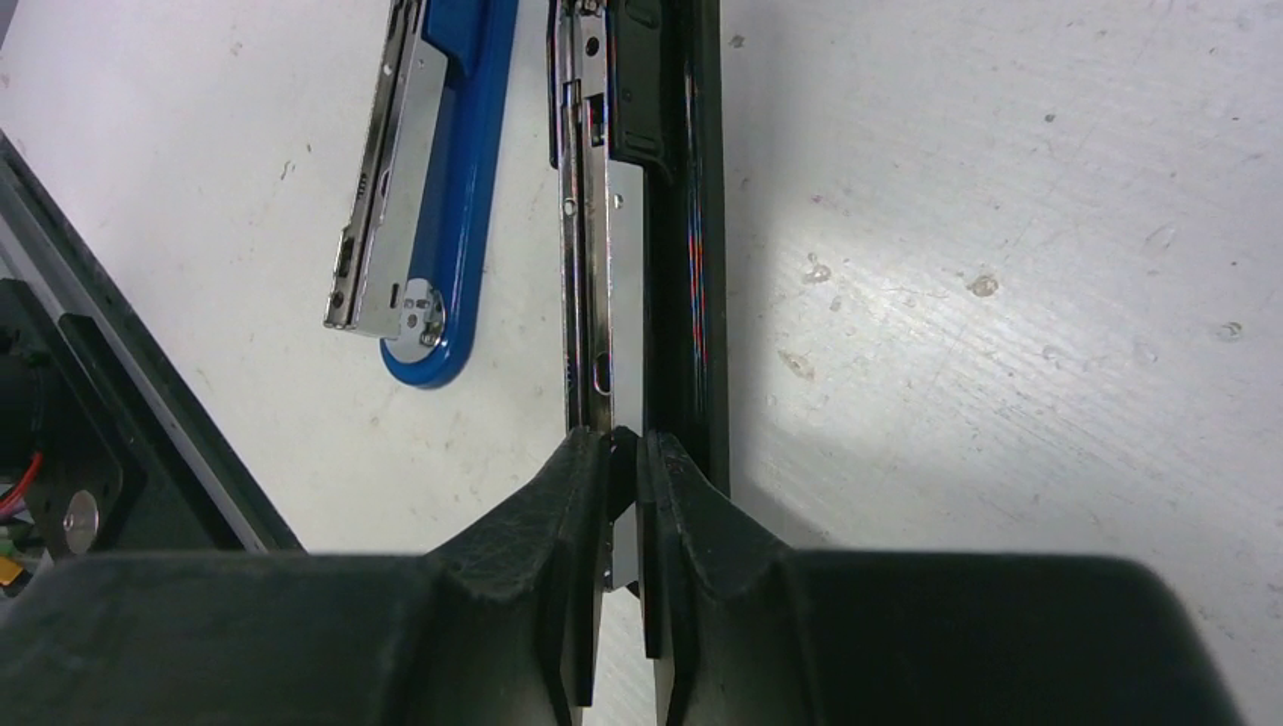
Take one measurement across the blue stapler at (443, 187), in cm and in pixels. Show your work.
Real span ~ 4.0 cm
Edge pixels: (361, 172), (490, 197)
Span in the image = sqrt((490 - 361)**2 + (197 - 172)**2) = 131 px
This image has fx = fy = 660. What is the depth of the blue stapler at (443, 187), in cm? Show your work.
Depth = focal length * real span / span in the image = 660 * 4.0 / 131 = 20.2 cm
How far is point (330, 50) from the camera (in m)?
0.273
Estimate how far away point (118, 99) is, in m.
0.364
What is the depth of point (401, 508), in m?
0.222
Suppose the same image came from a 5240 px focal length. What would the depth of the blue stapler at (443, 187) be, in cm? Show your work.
Depth = focal length * real span / span in the image = 5240 * 4.0 / 131 = 160.0 cm
